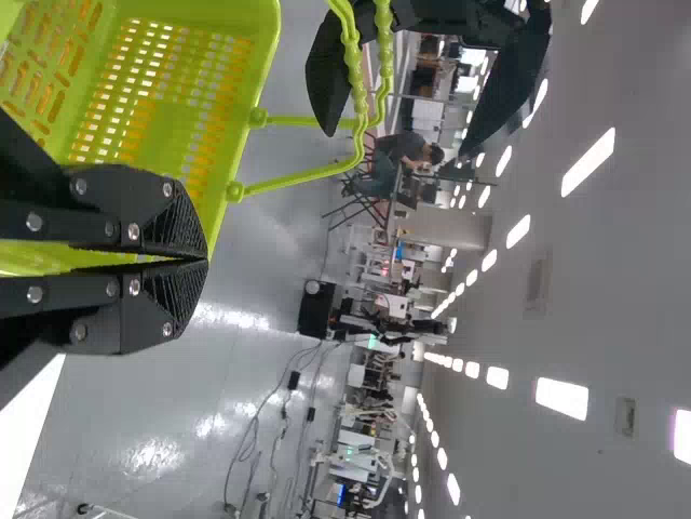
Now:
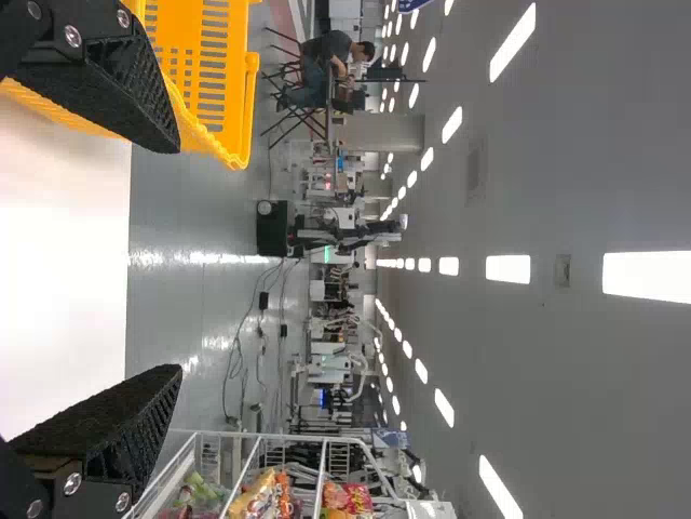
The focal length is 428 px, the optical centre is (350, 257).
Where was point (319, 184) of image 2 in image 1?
[375, 269]
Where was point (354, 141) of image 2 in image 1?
[418, 232]
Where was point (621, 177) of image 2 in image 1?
out of view
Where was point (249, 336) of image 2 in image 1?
[271, 417]
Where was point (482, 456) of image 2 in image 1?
out of view
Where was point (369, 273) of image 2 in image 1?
[416, 364]
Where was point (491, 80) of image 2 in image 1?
[563, 194]
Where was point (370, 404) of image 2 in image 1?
[395, 513]
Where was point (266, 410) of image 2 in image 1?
[273, 501]
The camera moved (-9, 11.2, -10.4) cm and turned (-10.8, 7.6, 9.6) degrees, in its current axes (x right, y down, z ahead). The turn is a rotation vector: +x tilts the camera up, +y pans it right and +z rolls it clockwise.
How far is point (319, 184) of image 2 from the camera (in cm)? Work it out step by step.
Same point in image 1: (375, 269)
Lens distortion: small
Without the rotation = (375, 269) rotated by (10.8, -7.6, -9.6) degrees = (313, 188)
Disparity in x = 313 − 319 = -6 px, too small to triangulate
Depth by eye ≈ 775.6 cm
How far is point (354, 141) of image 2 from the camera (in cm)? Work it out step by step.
Same point in image 1: (418, 232)
Lens distortion: small
Without the rotation = (418, 232) rotated by (10.8, -7.6, -9.6) degrees = (350, 144)
Disparity in x = 350 − 354 = -4 px, too small to triangulate
Depth by eye ≈ 790.4 cm
